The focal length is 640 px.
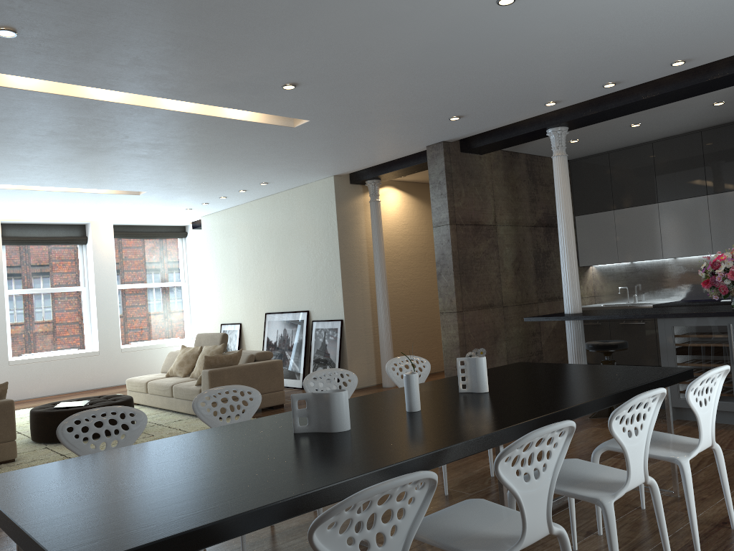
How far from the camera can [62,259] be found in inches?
453

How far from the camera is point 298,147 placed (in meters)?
7.09

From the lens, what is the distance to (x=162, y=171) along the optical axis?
7759mm

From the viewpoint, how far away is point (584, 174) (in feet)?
29.3

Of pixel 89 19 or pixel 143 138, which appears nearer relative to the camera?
pixel 89 19

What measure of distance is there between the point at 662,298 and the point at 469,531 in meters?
7.30

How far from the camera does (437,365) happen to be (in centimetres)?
996

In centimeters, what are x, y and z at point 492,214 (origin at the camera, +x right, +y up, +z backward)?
(155, 75, -783)

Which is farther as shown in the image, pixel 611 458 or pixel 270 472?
pixel 611 458

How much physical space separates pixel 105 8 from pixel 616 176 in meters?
6.97

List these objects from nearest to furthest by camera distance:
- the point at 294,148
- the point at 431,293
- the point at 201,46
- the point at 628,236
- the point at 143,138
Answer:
the point at 201,46
the point at 143,138
the point at 294,148
the point at 628,236
the point at 431,293

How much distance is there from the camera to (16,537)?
5.80ft

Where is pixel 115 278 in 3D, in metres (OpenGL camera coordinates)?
(-4.64, -0.06, -11.73)

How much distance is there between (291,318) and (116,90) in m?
5.35

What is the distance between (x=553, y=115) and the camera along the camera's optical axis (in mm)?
6572

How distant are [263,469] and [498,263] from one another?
607cm

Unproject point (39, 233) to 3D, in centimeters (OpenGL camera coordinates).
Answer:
(-577, 74, -1119)

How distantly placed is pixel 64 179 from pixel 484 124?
16.7 feet

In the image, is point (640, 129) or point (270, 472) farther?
point (640, 129)

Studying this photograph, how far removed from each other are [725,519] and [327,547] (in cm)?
267

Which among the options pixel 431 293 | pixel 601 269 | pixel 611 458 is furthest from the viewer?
pixel 431 293

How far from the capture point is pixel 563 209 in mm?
6676

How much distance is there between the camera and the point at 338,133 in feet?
21.7
